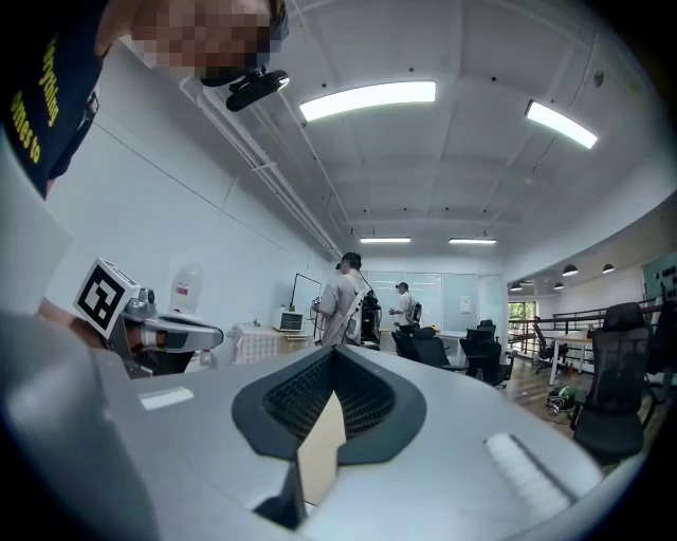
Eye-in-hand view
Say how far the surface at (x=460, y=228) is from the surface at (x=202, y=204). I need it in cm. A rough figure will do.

558 cm

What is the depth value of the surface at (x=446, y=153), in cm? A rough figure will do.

205 cm

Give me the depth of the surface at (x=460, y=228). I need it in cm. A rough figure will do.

380 cm

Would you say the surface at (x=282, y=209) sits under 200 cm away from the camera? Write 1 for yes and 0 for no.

0

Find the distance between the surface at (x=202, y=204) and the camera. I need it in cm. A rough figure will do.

143 cm

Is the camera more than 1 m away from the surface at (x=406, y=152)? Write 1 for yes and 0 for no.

1

